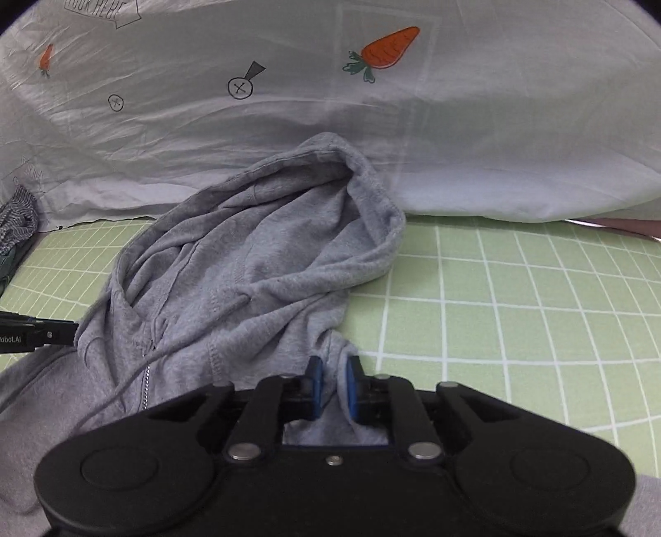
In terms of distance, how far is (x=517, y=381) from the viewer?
154mm

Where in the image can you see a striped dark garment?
(17, 219)

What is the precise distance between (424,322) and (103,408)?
205 mm

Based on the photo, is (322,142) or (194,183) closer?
(322,142)

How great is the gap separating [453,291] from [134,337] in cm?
23.2

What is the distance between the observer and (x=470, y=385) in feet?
0.518

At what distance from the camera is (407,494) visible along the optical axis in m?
0.044

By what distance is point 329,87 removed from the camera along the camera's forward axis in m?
0.234

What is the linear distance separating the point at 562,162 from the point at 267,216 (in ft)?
0.949

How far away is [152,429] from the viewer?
55 millimetres

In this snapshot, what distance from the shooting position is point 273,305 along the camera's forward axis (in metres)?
0.184

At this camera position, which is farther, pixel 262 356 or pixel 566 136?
pixel 566 136

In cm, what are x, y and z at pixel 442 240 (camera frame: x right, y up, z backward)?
(9.0, 4.0, -25.4)

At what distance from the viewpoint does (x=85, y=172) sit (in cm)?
35.7

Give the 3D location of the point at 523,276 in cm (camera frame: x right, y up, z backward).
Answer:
(14.9, 0.8, -21.4)

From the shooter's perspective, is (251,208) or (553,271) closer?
(553,271)

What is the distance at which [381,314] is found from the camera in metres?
0.202

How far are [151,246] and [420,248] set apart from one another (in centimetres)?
25.3
